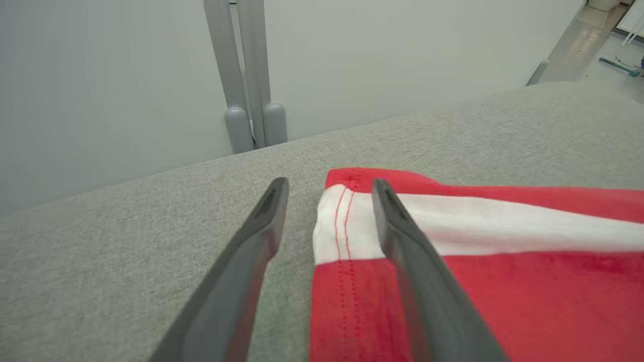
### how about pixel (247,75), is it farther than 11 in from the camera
yes

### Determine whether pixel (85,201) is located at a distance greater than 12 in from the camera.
no

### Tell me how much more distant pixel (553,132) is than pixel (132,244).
5.0 in

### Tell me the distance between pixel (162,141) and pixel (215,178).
12.9 in

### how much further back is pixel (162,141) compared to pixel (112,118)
2.2 in

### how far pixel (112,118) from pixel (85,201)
11.6 in

